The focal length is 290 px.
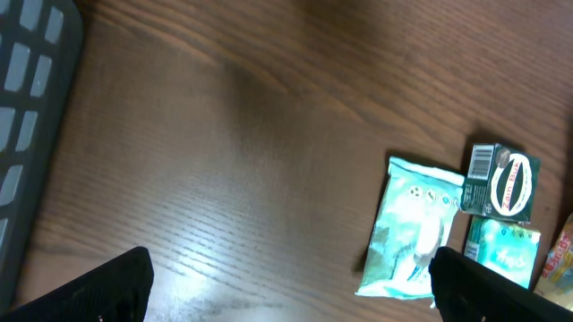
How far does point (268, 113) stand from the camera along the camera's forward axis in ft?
0.83

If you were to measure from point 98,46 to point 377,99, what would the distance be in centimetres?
23.9

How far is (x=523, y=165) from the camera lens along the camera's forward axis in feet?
0.84

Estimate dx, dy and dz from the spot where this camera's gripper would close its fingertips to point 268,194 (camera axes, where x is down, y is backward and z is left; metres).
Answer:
(-0.005, -0.160, 0.017)

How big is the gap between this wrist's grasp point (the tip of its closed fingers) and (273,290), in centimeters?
18.4

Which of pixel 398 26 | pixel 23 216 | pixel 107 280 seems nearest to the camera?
pixel 107 280

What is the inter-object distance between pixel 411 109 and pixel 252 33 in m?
0.16

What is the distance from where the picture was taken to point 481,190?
25.4cm

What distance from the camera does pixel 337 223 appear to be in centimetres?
26.5

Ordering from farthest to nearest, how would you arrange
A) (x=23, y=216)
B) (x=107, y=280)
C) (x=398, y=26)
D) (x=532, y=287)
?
(x=532, y=287)
(x=398, y=26)
(x=23, y=216)
(x=107, y=280)

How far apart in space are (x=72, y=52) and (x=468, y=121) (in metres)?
0.34

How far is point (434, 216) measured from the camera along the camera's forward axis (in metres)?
0.25

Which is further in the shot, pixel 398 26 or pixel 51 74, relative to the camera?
pixel 398 26

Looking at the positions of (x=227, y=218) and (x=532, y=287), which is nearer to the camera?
(x=227, y=218)

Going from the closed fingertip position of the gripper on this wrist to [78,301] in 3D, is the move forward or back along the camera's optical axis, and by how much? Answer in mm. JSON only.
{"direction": "back", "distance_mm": 29}

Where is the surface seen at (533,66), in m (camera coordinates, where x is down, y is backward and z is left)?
(-0.093, -0.283, -0.240)

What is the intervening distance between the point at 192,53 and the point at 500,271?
32.9 cm

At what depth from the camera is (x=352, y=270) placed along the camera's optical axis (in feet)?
0.88

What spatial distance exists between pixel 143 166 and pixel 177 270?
9.3 cm

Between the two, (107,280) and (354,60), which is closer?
(107,280)

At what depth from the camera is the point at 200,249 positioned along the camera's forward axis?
0.25 meters

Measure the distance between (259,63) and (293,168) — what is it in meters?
0.10

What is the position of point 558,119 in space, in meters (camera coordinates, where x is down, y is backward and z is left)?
(-0.042, -0.289, -0.270)

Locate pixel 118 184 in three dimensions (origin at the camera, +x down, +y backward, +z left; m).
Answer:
(0.019, -0.240, 0.141)

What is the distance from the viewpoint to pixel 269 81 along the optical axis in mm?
251

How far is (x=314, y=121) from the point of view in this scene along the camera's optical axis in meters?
0.26

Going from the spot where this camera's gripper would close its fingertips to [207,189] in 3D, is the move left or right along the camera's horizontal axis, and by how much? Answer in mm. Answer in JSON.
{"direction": "left", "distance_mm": 69}
